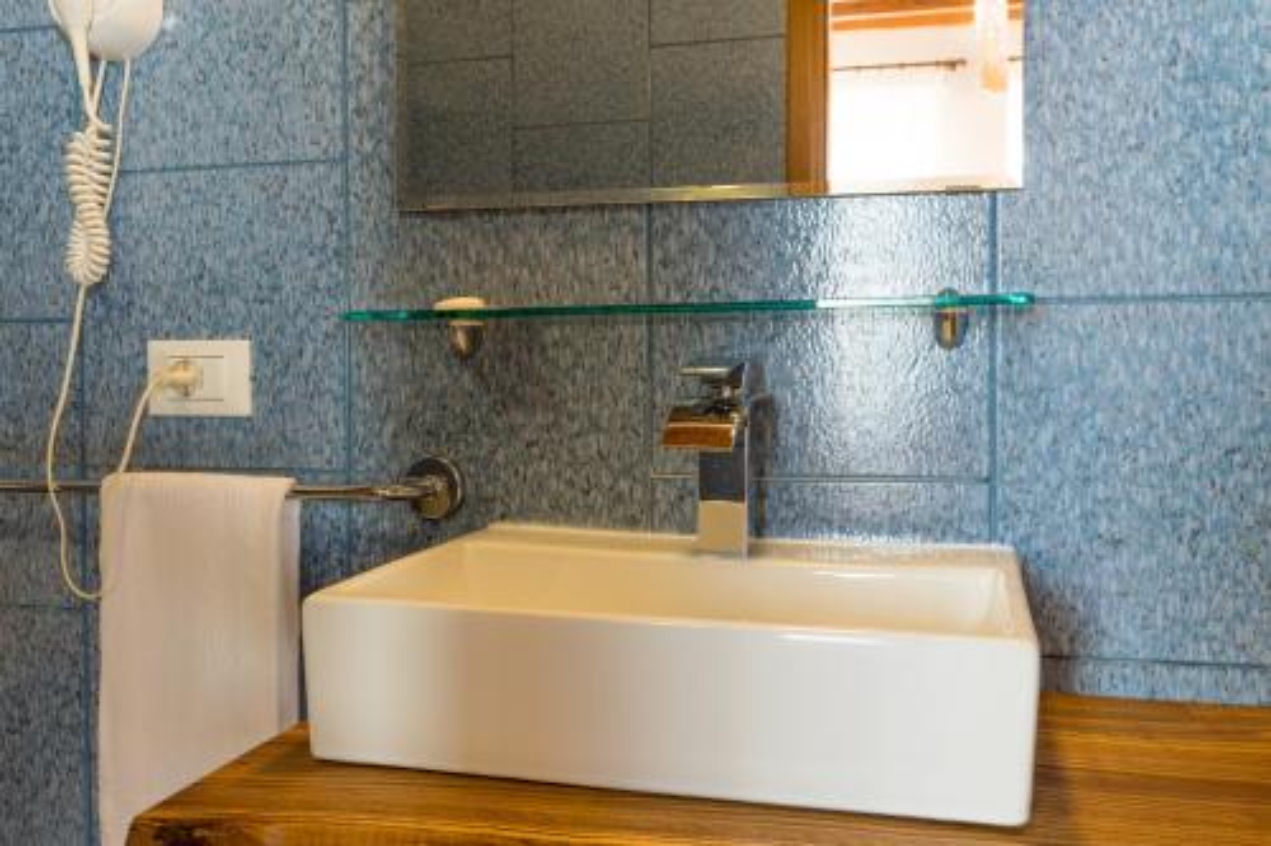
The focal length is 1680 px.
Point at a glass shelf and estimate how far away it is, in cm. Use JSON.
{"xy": [700, 308], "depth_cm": 162.3}
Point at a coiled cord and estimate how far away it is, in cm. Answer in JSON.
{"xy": [85, 270], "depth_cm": 183.1}
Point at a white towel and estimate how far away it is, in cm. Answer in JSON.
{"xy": [191, 631], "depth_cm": 172.2}
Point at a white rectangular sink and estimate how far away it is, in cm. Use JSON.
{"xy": [687, 669], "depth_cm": 134.4}
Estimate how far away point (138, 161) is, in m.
1.86
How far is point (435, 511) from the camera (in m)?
1.78
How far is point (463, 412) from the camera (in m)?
1.77
